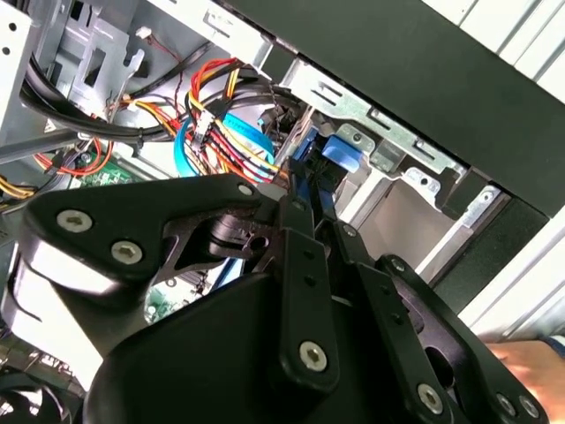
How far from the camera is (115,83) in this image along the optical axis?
24.4 cm

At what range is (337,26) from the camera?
12.3 cm

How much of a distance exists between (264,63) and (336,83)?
2.9 cm

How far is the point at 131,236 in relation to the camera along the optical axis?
0.238 feet

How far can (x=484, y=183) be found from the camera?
0.142m

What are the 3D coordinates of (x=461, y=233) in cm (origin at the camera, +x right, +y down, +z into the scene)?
(7.8, 1.0, 15.1)

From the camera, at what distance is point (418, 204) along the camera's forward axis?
220 millimetres

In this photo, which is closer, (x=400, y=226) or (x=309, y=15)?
(x=309, y=15)

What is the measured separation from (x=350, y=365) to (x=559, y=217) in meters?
0.346

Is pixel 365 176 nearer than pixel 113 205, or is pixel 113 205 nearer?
pixel 113 205

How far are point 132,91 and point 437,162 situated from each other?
26.1cm

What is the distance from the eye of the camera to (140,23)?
27.6 centimetres

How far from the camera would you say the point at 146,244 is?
0.073m

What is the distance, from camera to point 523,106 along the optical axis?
0.420ft

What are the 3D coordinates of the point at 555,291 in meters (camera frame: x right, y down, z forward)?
(0.275, 0.082, 0.346)

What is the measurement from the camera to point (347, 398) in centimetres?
6.7

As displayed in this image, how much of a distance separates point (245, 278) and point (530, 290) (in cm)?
37.3

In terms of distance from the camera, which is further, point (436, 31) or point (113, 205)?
point (436, 31)

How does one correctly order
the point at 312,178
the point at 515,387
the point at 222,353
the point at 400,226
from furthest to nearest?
the point at 400,226, the point at 312,178, the point at 515,387, the point at 222,353

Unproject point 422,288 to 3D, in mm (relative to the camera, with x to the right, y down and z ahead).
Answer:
(46, 26, 114)

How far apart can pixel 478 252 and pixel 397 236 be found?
0.279 ft

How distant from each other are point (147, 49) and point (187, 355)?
0.953 feet

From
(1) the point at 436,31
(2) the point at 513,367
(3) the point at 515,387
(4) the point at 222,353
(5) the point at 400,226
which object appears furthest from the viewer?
(2) the point at 513,367
